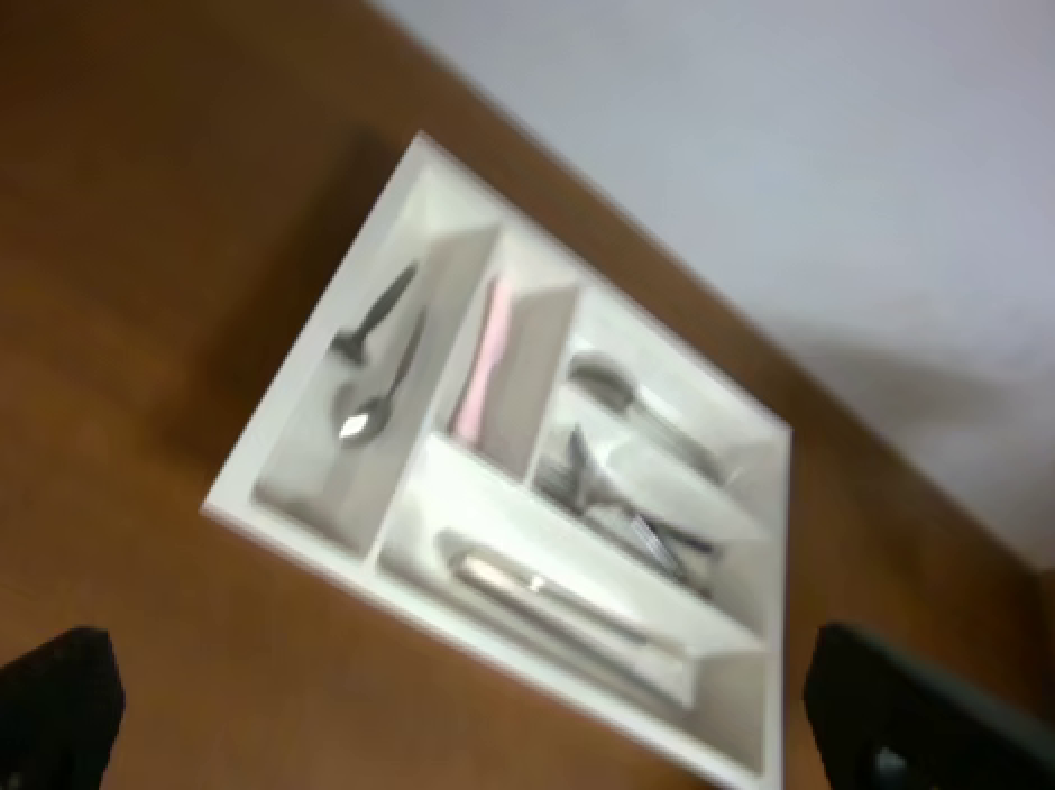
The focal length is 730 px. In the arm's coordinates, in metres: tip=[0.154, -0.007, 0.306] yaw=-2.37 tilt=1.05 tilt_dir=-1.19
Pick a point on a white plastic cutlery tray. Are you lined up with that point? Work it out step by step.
White plastic cutlery tray: at (373, 512)
Going straight down, the gripper lands at: (77, 740)
Offset right in the image: about 0.122 m
Offset up in the image: about 0.123 m
Image right, in the arm's axes = (cos(yaw), sin(yaw)) = (cos(-2.37), sin(-2.37)) = (-0.717, -0.697)
Image up, in the arm's axes = (-sin(yaw), cos(yaw)) = (0.697, -0.717)
Move = offset right * image right + offset up * image up = 0.122 * (-0.717, -0.697) + 0.123 * (0.697, -0.717) = (-0.002, -0.173) m
New position = tip + move = (0.154, -0.007) + (-0.002, -0.173) = (0.152, -0.180) m
Distance to move = sqrt((-0.002)^2 + (-0.173)^2) = 0.173 m
Lined up (within 0.02 m)? 0.173 >= 0.02, so no
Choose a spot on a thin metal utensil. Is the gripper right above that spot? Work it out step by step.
Thin metal utensil: at (364, 423)
Going straight down, the gripper lands at: (77, 740)
Offset right in the image: about 0.123 m
Offset up in the image: about 0.189 m
Image right, in the arm's axes = (cos(yaw), sin(yaw)) = (cos(-2.37), sin(-2.37)) = (-0.717, -0.697)
Image up, in the arm's axes = (-sin(yaw), cos(yaw)) = (0.697, -0.717)
Move = offset right * image right + offset up * image up = 0.123 * (-0.717, -0.697) + 0.189 * (0.697, -0.717) = (0.044, -0.221) m
New position = tip + move = (0.154, -0.007) + (0.044, -0.221) = (0.198, -0.228) m
Distance to move = sqrt(0.044^2 + (-0.221)^2) = 0.225 m
Lined up (within 0.02 m)? 0.225 >= 0.02, so no
